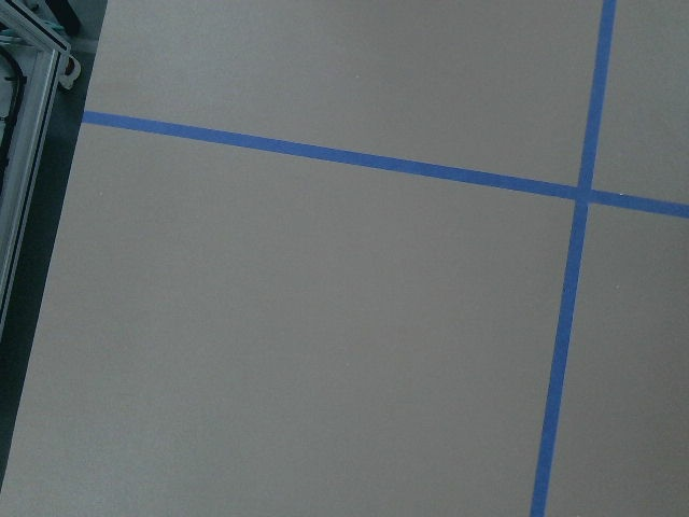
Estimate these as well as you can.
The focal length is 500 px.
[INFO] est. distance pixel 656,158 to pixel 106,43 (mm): 449
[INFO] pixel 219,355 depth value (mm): 388
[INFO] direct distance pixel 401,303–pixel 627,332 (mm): 167
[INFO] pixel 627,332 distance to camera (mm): 368
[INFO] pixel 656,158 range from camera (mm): 377
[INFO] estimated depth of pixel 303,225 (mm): 393
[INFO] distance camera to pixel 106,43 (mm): 416
